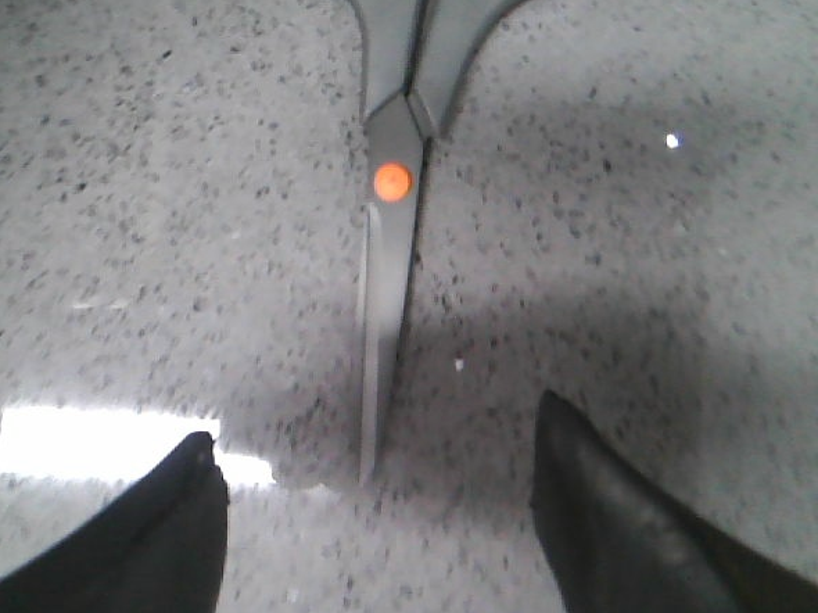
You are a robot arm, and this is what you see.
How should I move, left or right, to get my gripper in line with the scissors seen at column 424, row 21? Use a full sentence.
In this image, the scissors seen at column 424, row 21 sit on the gripper's right.

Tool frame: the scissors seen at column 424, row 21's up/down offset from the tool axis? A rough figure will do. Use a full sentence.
The gripper's vertical error to the scissors seen at column 424, row 21, expressed in its own frame, is 0.07 m up.

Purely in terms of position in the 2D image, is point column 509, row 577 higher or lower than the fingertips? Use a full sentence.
Point column 509, row 577 is lower in the 2D image.

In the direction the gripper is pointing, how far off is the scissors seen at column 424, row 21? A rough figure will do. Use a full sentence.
Looking down the gripper's axis, the fingertips are behind the scissors seen at column 424, row 21 by 0.11 m.

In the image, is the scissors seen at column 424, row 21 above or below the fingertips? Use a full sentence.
The scissors seen at column 424, row 21 appears above the fingertips in the image.

